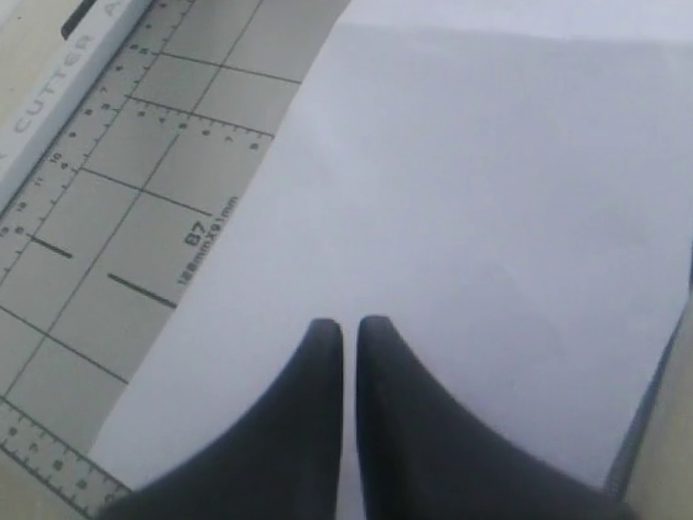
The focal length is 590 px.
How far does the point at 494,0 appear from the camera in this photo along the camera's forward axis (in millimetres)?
176

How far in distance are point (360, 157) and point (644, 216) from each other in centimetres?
7.3

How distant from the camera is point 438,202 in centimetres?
15.3

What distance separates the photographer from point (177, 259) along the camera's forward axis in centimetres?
17.6

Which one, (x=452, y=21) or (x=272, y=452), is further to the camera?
(x=452, y=21)

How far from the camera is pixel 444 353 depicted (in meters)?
0.138

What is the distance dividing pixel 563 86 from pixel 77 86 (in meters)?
0.169

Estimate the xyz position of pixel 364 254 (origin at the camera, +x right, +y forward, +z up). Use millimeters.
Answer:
(5, 154, 1)

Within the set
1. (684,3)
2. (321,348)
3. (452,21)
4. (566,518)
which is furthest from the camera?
(452,21)

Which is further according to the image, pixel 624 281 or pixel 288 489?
pixel 624 281

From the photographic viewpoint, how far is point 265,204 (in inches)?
6.76

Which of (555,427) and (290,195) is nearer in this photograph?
(555,427)

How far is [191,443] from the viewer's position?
151mm

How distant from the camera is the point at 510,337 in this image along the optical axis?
13.5 cm

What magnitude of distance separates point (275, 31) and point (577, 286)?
131 mm

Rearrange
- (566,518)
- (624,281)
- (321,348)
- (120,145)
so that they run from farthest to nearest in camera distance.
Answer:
(120,145) > (624,281) > (321,348) > (566,518)

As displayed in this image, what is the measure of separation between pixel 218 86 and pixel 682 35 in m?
0.137

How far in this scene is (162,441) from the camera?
0.154m

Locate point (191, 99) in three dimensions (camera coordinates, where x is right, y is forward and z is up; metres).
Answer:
(-0.053, 0.201, 0.055)

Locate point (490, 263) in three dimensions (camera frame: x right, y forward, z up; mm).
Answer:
(34, 142, -1)

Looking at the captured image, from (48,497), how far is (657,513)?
150 millimetres

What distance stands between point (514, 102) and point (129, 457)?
0.446 ft

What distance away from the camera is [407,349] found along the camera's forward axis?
105 millimetres
